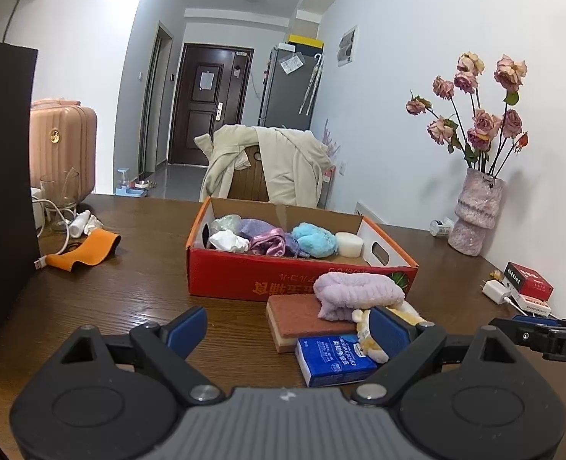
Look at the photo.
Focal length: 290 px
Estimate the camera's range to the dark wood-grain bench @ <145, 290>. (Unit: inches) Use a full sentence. In camera coordinates, the dark wood-grain bench @ <145, 290> has a depth of 13.3 inches.
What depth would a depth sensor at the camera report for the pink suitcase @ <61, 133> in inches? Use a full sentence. The distance between the lens and the pink suitcase @ <61, 133> is 16.2 inches.
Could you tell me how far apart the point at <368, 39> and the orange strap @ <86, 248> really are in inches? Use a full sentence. The point at <368, 39> and the orange strap @ <86, 248> are 78.6 inches apart.
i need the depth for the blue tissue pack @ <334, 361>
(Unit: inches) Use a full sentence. The camera sees the blue tissue pack @ <334, 361> at a depth of 10.0 inches.
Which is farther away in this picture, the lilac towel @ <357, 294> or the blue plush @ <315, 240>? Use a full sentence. From the camera's viewpoint, the farther of the lilac towel @ <357, 294> and the blue plush @ <315, 240> is the blue plush.
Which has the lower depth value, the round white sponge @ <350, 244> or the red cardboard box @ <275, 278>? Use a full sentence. Between the round white sponge @ <350, 244> and the red cardboard box @ <275, 278>, the one more in the foreground is the red cardboard box.
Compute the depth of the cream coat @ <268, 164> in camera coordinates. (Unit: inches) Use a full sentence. From where the picture was taken, the cream coat @ <268, 164> is about 45.9 inches away.
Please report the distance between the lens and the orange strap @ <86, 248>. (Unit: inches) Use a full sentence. From where the picture was taken, the orange strap @ <86, 248> is about 14.8 inches away.
